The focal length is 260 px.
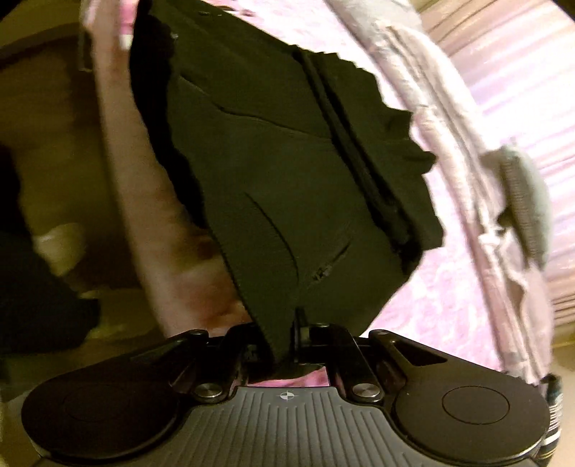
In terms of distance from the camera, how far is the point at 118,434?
0.038m

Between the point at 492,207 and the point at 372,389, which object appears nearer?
the point at 372,389

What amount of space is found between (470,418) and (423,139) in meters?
0.734

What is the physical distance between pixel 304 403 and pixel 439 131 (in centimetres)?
75.0

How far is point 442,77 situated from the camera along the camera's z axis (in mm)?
568

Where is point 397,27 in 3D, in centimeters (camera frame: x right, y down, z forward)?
(34.1, -67.3, 56.6)

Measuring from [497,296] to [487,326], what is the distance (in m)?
0.087

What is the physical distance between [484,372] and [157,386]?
0.088 metres

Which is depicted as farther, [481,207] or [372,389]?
[481,207]

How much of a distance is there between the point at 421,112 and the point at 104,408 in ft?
2.611

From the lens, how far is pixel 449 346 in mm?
383

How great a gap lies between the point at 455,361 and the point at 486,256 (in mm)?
671

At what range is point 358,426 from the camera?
4.7 centimetres

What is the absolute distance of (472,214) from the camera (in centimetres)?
58.1

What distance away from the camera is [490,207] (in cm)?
57.2

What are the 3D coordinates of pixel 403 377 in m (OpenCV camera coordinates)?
(0.031, 0.034, 0.061)

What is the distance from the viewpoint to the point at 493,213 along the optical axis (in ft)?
1.868

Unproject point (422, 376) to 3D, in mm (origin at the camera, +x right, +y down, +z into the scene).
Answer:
(37, 34, 60)

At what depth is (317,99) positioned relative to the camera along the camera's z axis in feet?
1.057

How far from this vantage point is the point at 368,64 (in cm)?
57.9

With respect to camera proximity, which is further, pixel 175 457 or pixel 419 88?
pixel 419 88
